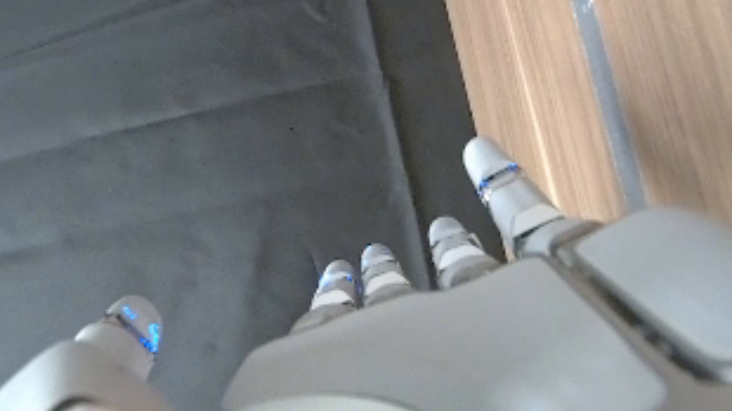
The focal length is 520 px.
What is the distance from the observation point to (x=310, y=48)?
0.441 meters

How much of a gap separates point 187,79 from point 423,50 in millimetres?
205

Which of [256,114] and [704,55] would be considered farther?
[256,114]

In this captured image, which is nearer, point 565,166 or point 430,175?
point 565,166

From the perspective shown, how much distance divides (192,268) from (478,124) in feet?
0.851

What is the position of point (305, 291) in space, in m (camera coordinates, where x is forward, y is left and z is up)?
(0.422, 0.050, -0.063)

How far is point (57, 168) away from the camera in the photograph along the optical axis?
43.6cm

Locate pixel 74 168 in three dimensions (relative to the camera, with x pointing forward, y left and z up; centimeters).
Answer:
(43.5, 25.8, 3.0)

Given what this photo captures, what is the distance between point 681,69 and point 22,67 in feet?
1.649

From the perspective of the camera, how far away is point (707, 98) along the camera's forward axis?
0.547ft

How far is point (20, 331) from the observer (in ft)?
1.386

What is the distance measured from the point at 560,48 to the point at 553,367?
232mm

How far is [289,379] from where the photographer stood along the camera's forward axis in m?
0.064

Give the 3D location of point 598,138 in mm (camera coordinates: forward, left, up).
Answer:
(248, -103, 29)

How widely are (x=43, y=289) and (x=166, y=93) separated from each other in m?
0.186

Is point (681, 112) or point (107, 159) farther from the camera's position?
point (107, 159)

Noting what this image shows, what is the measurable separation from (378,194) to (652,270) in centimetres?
36.4

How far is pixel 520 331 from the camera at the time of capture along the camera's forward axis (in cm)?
6.4

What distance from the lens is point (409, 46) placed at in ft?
1.454

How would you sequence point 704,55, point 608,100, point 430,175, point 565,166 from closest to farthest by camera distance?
point 704,55
point 608,100
point 565,166
point 430,175

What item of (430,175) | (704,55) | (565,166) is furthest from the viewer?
(430,175)

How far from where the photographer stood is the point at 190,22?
445 millimetres

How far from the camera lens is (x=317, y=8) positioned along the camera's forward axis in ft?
1.459
